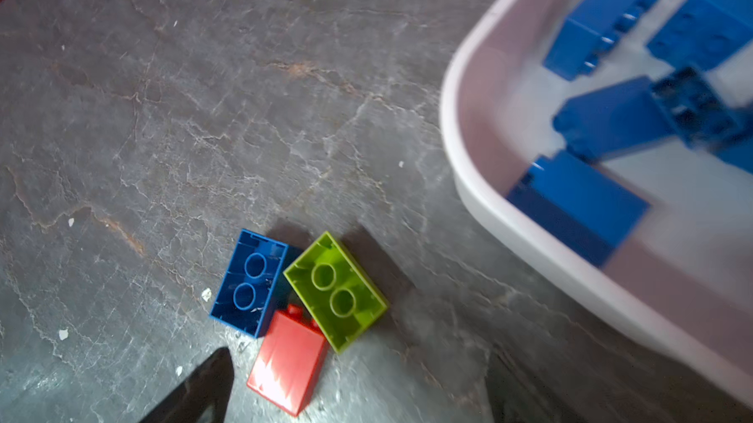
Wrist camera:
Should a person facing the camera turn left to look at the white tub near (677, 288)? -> yes
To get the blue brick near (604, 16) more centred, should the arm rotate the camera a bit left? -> no
